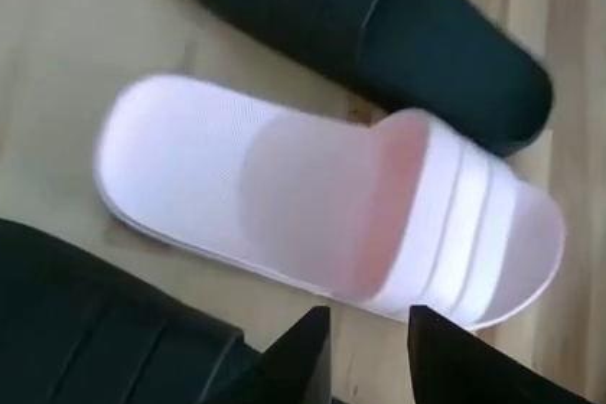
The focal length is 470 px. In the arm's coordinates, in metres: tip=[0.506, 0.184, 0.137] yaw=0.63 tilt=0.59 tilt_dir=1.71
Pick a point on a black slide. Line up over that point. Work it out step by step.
Black slide: at (401, 42)
Going straight down, the gripper lands at: (269, 321)
Offset right in the image ≈ 0.060 m
Offset up in the image ≈ 0.145 m
Image right, in the arm's axes = (cos(yaw), sin(yaw)) = (cos(0.63), sin(0.63)) = (0.808, 0.589)
Image up, in the arm's axes = (-sin(yaw), cos(yaw)) = (-0.589, 0.808)
Move = offset right × image right + offset up × image up = 0.060 × (0.808, 0.589) + 0.145 × (-0.589, 0.808) = (-0.037, 0.152) m
Target = tip + move = (0.506, 0.184) + (-0.037, 0.152) = (0.469, 0.336) m
Distance to move = √((-0.037)² + 0.152²) = 0.156 m
Lined up to begin with (within 0.02 m)? 0.156 ≥ 0.02, so no
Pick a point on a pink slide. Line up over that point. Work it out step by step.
Pink slide: at (378, 215)
Going straight down, the gripper lands at: (269, 321)
Offset right in the image ≈ 0.041 m
Offset up in the image ≈ 0.048 m
Image right, in the arm's axes = (cos(yaw), sin(yaw)) = (cos(0.63), sin(0.63)) = (0.808, 0.589)
Image up, in the arm's axes = (-sin(yaw), cos(yaw)) = (-0.589, 0.808)
Move = offset right × image right + offset up × image up = 0.041 × (0.808, 0.589) + 0.048 × (-0.589, 0.808) = (0.005, 0.063) m
Target = tip + move = (0.506, 0.184) + (0.005, 0.063) = (0.511, 0.247) m
Distance to move = √(0.005² + 0.063²) = 0.063 m
Lined up to begin with (within 0.02 m)? 0.063 ≥ 0.02, so no
